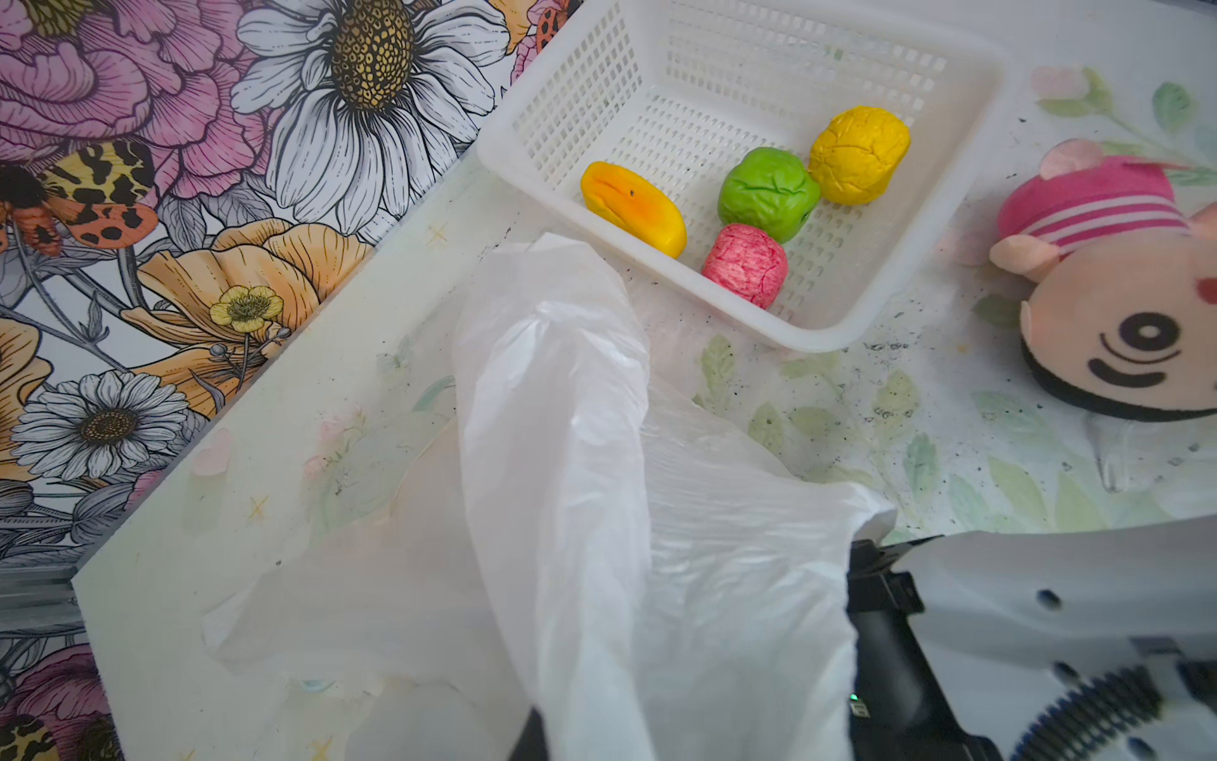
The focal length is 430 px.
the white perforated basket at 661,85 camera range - 48.0 cm
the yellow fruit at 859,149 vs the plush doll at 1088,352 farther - the yellow fruit
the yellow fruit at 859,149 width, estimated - 6.3 cm
